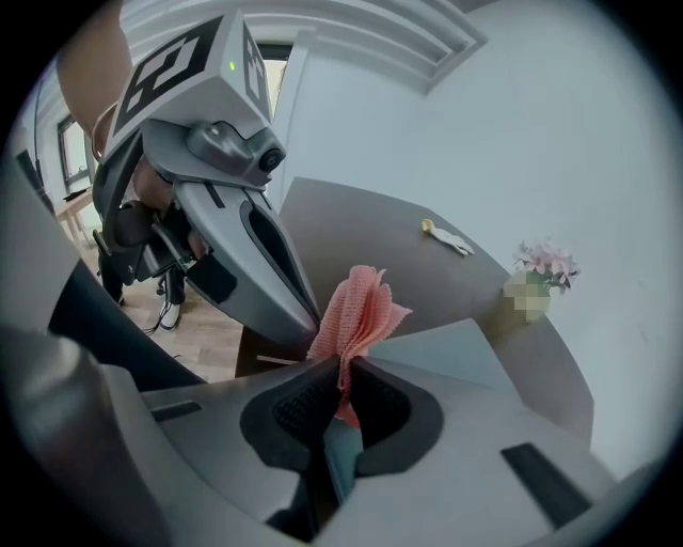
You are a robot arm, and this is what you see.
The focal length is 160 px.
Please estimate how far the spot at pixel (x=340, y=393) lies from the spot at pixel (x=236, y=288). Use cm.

9.5 centimetres

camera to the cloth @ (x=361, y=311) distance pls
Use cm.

11.3 centimetres

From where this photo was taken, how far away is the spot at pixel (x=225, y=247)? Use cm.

5.8 centimetres

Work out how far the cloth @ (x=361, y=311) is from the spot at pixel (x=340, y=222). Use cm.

29.3 centimetres

